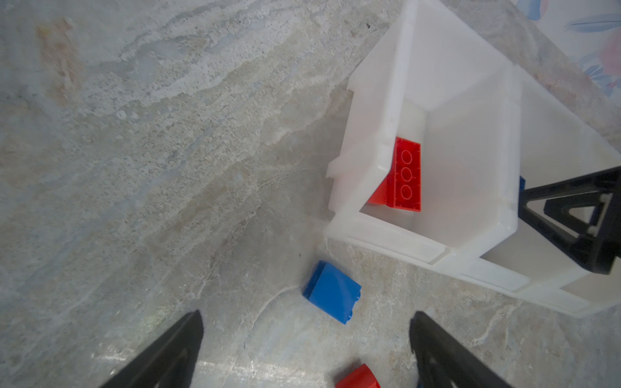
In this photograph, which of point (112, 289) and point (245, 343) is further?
point (245, 343)

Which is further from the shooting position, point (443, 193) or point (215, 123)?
point (443, 193)

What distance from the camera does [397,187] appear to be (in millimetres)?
202

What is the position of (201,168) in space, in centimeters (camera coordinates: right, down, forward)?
(-7.9, -1.9, 16.4)

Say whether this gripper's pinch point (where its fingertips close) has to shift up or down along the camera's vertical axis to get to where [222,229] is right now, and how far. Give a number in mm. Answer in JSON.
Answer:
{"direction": "up", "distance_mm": 27}

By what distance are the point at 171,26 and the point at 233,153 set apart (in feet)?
0.339

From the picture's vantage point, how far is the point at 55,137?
0.448 ft

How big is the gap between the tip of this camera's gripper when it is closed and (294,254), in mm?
86

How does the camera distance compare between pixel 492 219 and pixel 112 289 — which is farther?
pixel 492 219

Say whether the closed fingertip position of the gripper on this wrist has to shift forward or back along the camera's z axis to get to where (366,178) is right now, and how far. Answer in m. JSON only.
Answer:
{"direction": "forward", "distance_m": 0.037}

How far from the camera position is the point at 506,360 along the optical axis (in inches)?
9.84

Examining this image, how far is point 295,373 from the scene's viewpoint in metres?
0.169

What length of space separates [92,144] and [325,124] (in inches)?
6.82

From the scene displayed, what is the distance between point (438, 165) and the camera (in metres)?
0.220

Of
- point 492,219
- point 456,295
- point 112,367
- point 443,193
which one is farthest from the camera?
point 456,295

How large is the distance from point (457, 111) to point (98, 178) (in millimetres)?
305

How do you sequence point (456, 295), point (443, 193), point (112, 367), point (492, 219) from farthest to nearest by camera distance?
point (456, 295)
point (443, 193)
point (492, 219)
point (112, 367)

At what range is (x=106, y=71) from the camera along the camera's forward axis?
0.150 metres

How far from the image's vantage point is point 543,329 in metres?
0.280

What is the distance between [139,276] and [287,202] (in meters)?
0.111

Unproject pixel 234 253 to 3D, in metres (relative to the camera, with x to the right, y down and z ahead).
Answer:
(-0.054, 0.041, 0.164)

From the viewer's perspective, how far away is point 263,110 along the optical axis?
0.187 meters

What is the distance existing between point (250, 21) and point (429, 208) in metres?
0.233

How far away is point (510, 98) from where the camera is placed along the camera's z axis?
18.3cm

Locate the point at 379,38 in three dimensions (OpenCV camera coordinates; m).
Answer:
(0.083, -0.167, 0.246)

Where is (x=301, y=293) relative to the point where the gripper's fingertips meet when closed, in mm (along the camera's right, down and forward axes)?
(-4, 24, 83)

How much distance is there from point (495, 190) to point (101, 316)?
11.04 inches
